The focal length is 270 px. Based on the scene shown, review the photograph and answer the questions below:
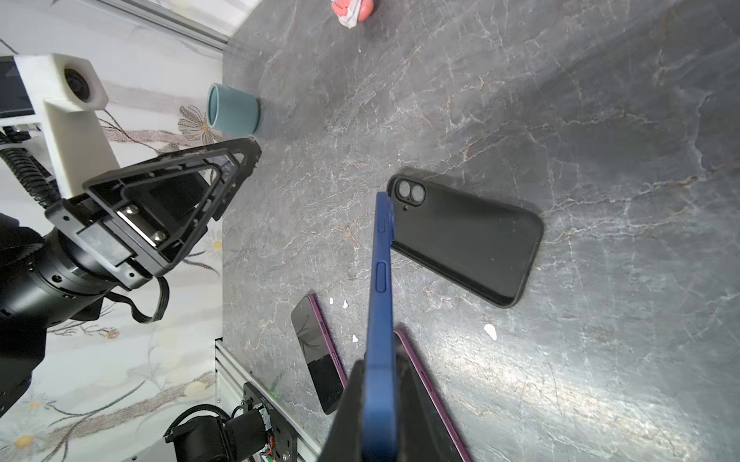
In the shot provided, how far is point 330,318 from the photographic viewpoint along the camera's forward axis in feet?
1.271

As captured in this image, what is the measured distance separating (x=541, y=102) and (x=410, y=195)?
13.3 centimetres

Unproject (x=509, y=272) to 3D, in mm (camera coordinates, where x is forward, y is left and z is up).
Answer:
(214, -111, -31)

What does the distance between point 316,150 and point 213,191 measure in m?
0.223

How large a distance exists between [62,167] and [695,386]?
0.397 metres

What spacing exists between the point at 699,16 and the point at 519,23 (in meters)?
0.100

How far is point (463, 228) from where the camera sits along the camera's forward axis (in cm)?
24.0

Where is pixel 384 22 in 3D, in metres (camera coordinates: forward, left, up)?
(0.299, -0.017, 0.221)

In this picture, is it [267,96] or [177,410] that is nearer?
[267,96]

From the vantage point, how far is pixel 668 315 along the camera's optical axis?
0.152 meters

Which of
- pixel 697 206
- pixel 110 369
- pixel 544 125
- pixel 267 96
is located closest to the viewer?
pixel 697 206

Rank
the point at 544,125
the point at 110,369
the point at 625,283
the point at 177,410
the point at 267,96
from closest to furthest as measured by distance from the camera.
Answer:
1. the point at 625,283
2. the point at 544,125
3. the point at 267,96
4. the point at 110,369
5. the point at 177,410

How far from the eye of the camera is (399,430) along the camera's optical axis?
0.066 metres

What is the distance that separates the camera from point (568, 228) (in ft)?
0.607

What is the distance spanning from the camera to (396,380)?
77 millimetres

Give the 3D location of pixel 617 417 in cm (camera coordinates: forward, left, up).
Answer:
(17.1, -15.7, -11.1)

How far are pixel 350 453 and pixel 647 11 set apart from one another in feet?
0.836

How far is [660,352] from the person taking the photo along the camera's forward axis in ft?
0.510

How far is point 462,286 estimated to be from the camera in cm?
23.4

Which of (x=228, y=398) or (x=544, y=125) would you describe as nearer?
(x=544, y=125)

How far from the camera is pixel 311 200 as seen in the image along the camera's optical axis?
41.3 centimetres

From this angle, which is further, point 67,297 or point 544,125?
point 67,297

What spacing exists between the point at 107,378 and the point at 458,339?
2.528ft
